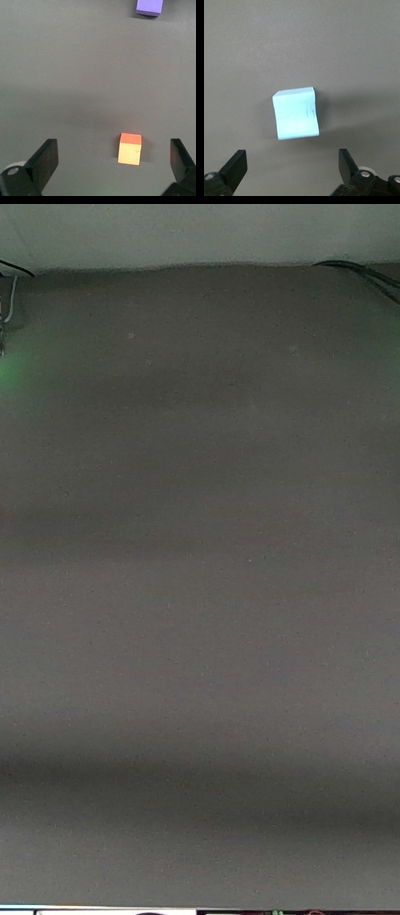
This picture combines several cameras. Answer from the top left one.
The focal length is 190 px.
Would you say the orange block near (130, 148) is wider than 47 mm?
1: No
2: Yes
2: Yes
